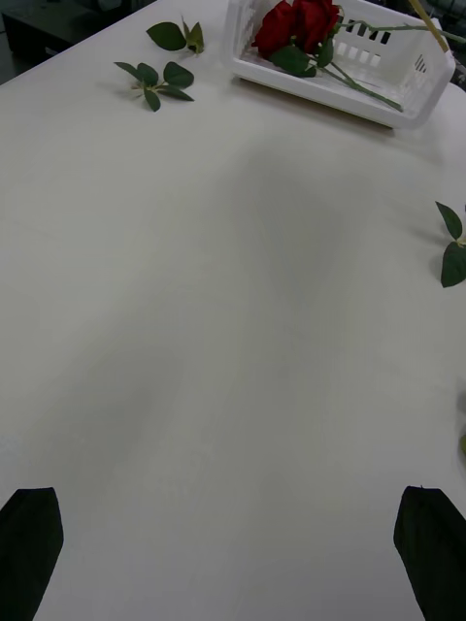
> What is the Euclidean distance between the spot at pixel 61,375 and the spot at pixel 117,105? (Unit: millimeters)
Around 427 millimeters.
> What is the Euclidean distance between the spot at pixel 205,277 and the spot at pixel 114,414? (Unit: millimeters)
Around 162 millimeters.
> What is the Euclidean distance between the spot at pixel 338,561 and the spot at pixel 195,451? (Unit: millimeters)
Around 124 millimeters.
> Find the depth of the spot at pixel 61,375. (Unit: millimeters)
Around 298 millimeters.
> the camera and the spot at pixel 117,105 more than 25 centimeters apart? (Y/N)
Y.
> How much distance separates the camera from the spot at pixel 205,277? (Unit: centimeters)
Around 38.7 centimeters.
